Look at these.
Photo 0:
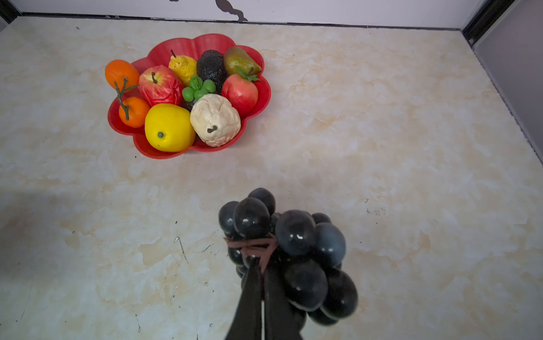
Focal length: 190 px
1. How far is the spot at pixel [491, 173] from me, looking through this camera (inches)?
12
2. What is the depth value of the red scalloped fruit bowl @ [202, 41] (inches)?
14
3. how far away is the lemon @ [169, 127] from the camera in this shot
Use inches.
9
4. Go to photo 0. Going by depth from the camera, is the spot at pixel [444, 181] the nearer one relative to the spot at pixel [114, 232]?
no
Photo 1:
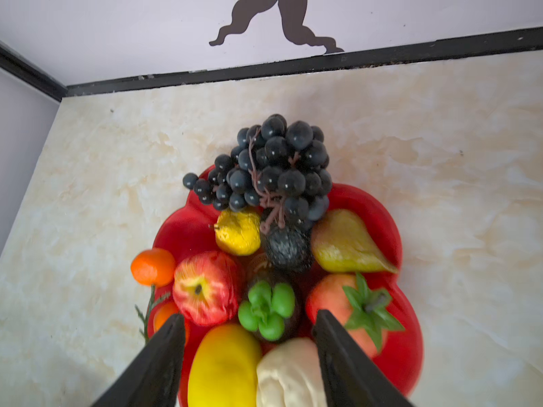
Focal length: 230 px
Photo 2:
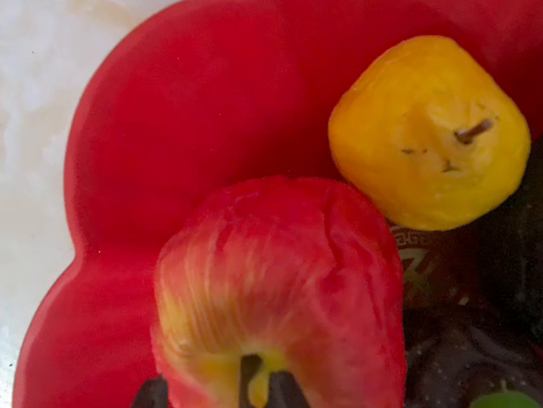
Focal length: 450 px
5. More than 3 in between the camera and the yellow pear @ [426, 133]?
yes
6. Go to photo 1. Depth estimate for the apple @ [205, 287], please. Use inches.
8
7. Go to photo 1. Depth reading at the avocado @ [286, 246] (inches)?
8
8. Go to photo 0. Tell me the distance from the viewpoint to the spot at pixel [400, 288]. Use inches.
9
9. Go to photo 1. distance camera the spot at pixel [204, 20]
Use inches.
12
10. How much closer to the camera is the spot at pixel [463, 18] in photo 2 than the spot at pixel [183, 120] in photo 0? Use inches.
4
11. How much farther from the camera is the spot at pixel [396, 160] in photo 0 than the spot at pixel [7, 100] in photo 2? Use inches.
6
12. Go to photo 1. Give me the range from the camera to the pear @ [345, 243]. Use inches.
7
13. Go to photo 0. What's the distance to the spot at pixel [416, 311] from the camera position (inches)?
9
